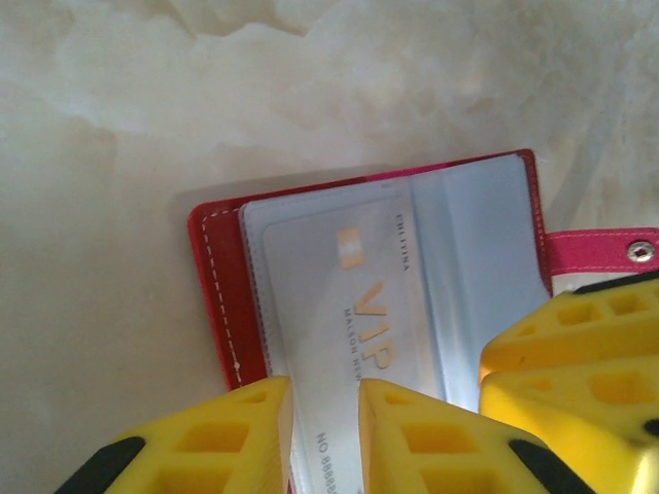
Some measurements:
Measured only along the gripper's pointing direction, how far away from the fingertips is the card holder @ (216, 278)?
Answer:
1.6 cm.
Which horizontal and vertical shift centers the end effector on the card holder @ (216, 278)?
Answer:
Left by 2.7 cm / up by 2.3 cm.
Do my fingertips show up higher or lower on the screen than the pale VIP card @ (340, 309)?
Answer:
Lower.
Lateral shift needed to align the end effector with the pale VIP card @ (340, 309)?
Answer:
Right by 0.4 cm.
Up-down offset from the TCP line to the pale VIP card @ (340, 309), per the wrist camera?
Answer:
Up by 0.6 cm.
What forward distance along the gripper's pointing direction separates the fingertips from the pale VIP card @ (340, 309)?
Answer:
2.7 cm.
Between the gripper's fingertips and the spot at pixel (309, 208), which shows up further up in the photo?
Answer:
The spot at pixel (309, 208).
